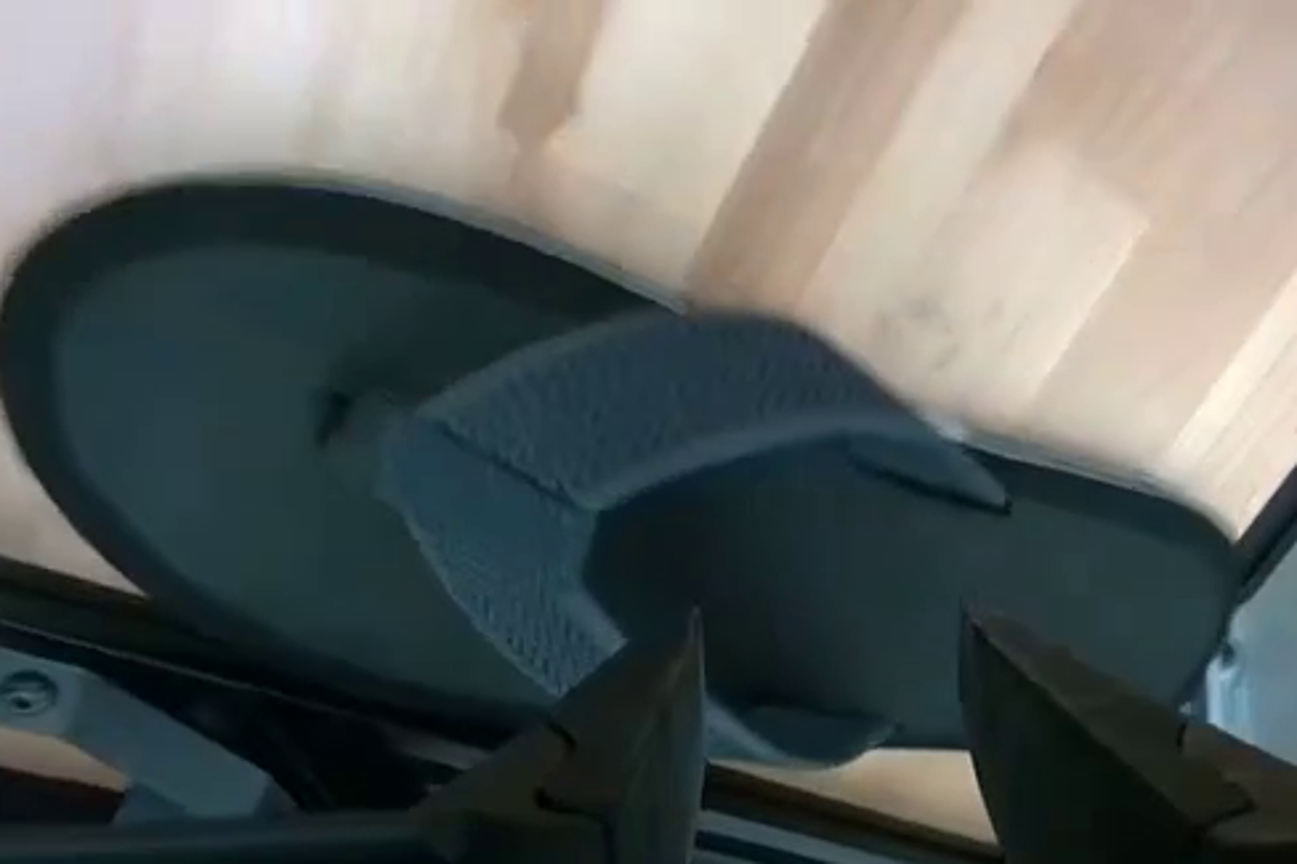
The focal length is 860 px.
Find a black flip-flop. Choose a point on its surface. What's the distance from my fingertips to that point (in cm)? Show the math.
Where the fingertips would meet: at (836, 637), depth ≈ 11.0 cm
Black flip-flop: at (405, 447), depth ≈ 14.3 cm
Ahead = object depth - fingertip depth = 14.3 - 11.0 = 3.3 cm
Right of the fingertips ≈ -6.8 cm
Down from the fingertips ≈ -2.5 cm
Distance = √(ahead² + right² + down²) = √(3.3² + (-6.8)² + (-2.5)²) = 8.0 cm
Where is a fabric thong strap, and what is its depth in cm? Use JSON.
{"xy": [575, 424], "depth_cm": 14.4}
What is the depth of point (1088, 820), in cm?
7.3
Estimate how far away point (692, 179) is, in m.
0.18
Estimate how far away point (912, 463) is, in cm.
19.0
